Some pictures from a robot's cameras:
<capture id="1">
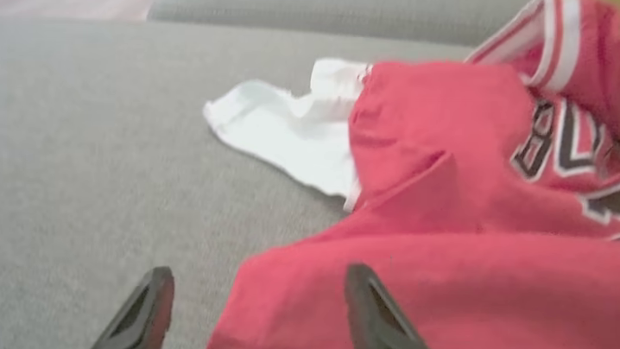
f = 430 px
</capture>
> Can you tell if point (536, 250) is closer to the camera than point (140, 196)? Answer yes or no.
yes
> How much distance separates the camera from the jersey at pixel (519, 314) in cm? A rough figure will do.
14
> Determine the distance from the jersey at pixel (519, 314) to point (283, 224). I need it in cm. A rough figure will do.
11
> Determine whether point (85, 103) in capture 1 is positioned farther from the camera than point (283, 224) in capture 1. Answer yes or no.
yes
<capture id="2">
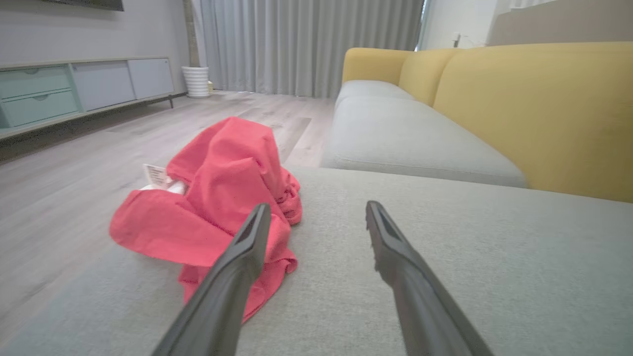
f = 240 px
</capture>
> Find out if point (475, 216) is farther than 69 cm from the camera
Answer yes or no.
no
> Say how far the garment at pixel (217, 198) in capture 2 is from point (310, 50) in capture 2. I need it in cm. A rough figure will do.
377
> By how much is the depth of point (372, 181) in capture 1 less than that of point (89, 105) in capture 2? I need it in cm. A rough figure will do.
148
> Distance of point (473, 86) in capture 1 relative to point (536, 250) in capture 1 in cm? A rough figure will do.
11
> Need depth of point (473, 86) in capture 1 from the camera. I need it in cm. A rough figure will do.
23
